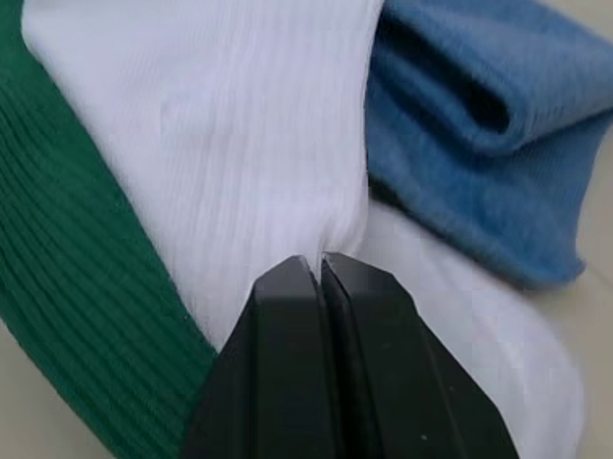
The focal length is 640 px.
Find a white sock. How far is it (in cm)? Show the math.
Pixel: (205, 0)
Edge pixels: (40, 58), (362, 124)
Span in pixels = sqrt((362 - 40)**2 + (124 - 58)**2) = 329 px
Physical span ~ 7.0 cm
Depth = focal length * physical span / span in pixels = 640 * 7.0 / 329 = 13.6 cm
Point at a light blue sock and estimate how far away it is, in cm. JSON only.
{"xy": [493, 94], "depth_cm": 14.7}
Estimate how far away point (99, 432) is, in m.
0.108
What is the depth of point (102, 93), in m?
0.129
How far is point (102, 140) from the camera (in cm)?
12.5
